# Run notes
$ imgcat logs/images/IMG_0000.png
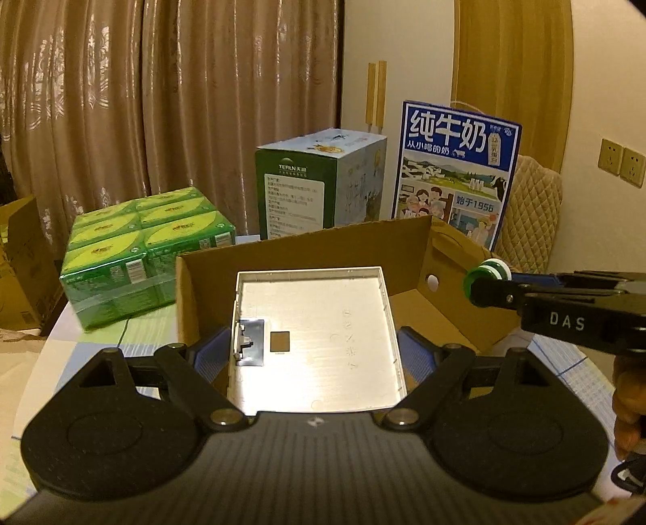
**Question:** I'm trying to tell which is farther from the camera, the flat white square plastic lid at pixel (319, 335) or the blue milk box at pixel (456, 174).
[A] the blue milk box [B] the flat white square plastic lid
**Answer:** [A]

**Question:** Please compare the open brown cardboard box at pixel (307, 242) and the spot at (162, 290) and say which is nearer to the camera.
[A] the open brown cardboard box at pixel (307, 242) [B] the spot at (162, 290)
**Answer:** [A]

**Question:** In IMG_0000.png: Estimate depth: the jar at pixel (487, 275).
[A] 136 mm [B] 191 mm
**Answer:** [B]

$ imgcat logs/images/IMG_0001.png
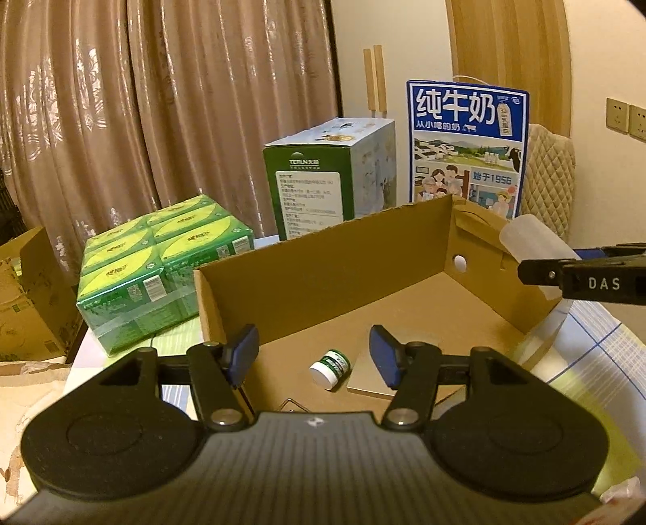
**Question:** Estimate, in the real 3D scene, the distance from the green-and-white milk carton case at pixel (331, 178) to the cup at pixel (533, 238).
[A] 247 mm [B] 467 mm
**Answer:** [A]

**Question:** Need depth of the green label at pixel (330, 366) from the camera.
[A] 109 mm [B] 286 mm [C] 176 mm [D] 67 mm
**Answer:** [B]

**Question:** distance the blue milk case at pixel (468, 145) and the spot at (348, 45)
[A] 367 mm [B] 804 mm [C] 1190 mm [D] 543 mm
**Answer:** [B]

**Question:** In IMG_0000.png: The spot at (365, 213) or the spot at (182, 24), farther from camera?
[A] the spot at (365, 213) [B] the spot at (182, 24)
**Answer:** [B]

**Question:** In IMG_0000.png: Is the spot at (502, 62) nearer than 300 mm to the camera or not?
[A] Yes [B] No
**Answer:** [B]

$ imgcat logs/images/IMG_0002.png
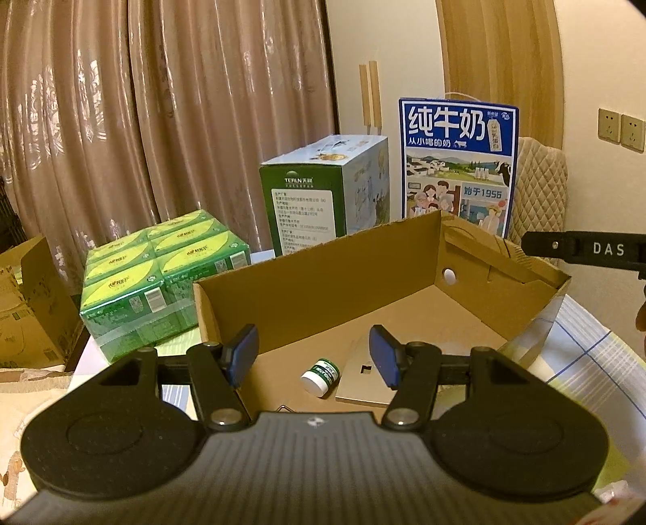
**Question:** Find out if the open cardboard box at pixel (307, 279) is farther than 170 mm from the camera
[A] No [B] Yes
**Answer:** [B]

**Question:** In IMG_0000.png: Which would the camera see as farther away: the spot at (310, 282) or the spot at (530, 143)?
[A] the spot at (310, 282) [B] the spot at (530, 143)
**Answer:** [B]

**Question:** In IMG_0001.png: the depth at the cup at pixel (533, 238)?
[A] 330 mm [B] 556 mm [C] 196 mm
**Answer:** [C]

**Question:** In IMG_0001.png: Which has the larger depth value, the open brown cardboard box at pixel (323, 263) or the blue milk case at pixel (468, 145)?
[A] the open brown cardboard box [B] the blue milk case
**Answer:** [B]

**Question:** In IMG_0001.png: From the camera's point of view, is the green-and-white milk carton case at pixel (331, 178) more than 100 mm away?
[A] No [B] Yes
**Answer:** [B]

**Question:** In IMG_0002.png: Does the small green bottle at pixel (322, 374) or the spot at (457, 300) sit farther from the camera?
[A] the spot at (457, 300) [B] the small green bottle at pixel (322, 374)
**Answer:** [A]

